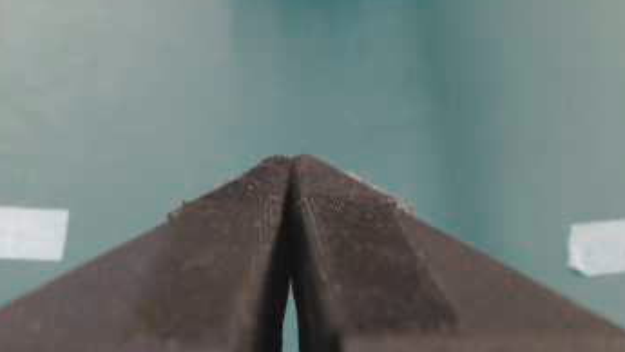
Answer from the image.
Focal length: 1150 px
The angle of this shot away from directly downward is 40 degrees.
